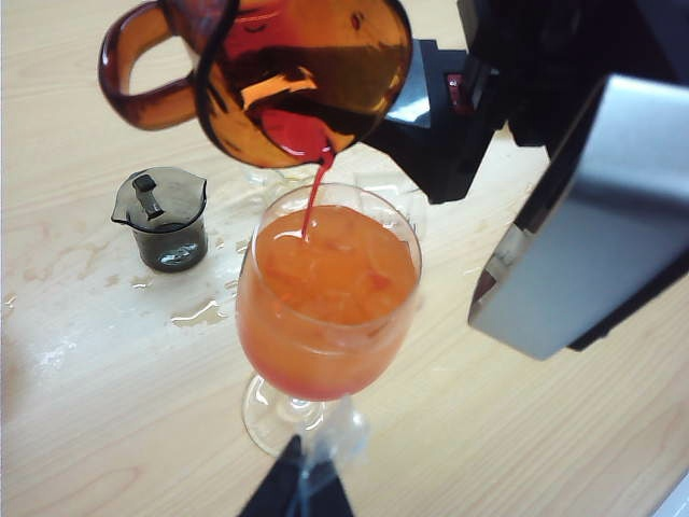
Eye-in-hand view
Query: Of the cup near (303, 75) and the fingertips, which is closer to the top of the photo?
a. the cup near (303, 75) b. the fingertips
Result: a.
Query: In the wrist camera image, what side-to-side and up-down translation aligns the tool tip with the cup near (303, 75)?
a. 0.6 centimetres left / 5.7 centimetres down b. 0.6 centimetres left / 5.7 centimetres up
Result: b.
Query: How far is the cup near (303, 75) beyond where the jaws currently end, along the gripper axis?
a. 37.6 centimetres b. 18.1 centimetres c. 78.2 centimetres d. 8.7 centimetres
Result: d.
